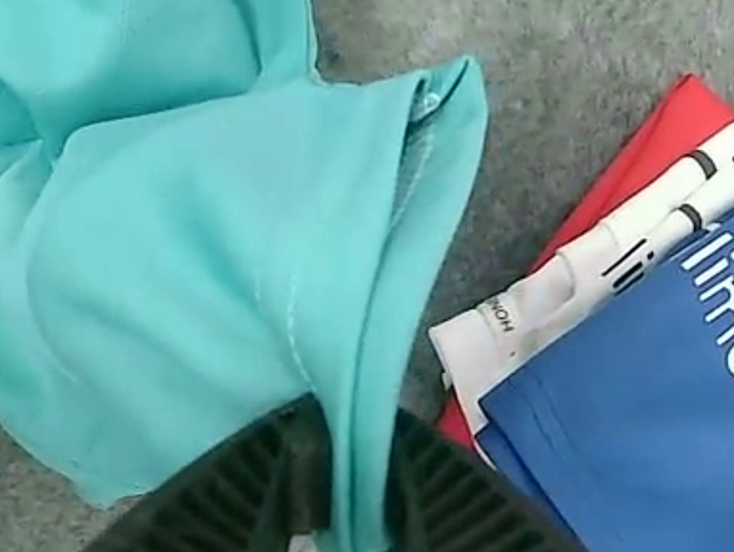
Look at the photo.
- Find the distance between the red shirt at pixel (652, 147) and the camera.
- 29.2 cm
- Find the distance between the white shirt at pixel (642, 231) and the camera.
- 27.9 cm
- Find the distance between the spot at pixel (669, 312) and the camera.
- 26.1 cm
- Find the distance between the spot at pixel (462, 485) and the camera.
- 11.1 cm
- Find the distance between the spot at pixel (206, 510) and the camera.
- 10.6 cm
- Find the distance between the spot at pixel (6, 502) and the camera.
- 26.4 cm
